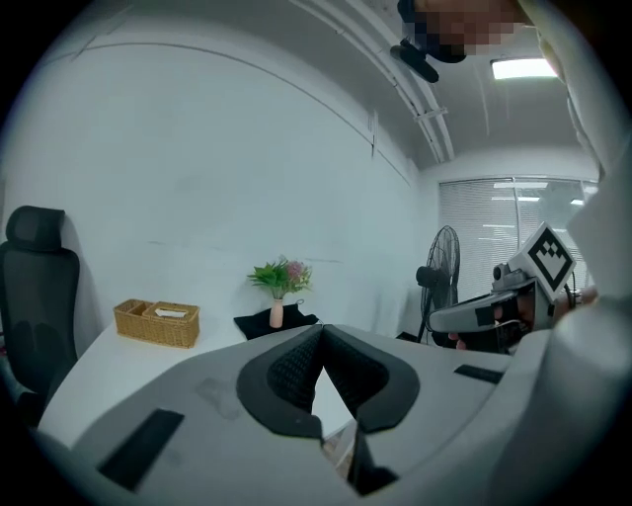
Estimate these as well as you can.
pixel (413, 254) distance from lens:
71.4 inches
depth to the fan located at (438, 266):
36.1 inches
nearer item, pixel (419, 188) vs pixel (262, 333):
Pixel (262, 333)
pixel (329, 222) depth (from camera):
35.5 inches
